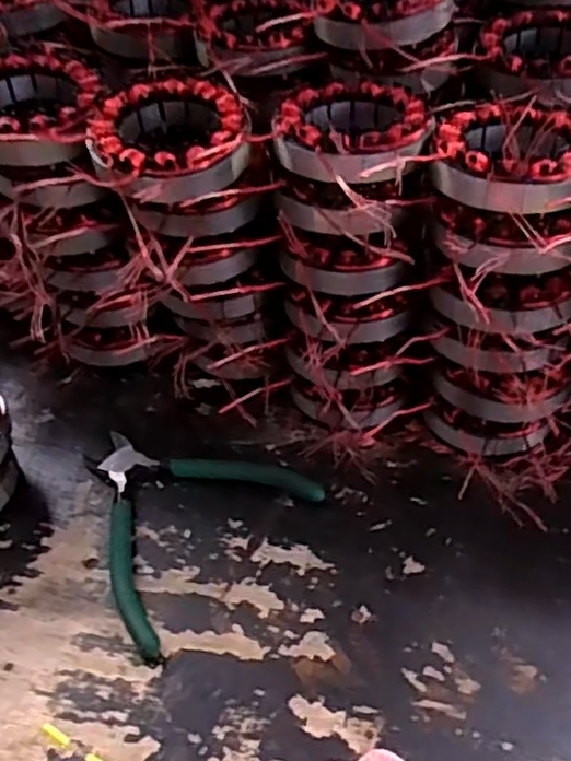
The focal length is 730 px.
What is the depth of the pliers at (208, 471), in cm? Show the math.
Edge pixels: (111, 501), (324, 501)
True size parallel to the image plane ≈ 12.9 cm
Size in the image = 324 - 111 = 213 px
Depth = focal length * true size / size in the image = 730 * 12.9 / 213 = 44.2 cm
